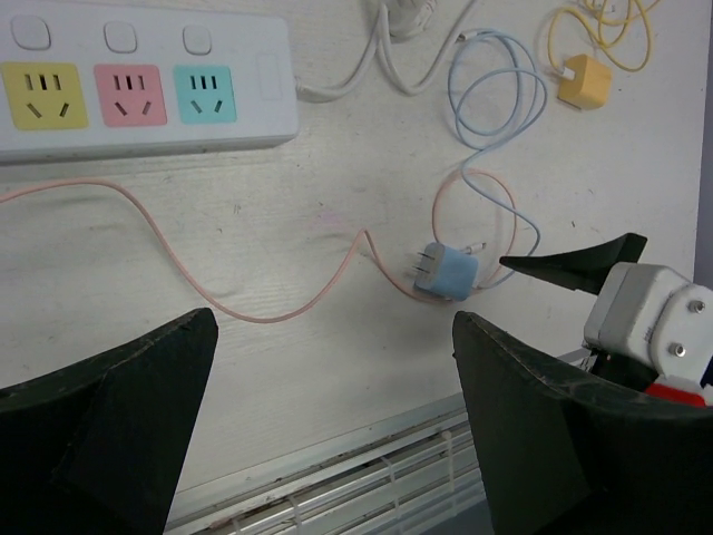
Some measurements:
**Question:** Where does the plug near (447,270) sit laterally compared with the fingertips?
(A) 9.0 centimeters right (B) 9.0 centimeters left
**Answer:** (A)

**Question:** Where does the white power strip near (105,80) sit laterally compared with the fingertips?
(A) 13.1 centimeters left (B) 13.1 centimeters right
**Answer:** (A)

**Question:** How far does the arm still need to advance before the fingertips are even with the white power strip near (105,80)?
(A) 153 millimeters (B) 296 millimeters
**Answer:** (A)

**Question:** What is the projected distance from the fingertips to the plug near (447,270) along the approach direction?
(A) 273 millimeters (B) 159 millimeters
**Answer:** (B)

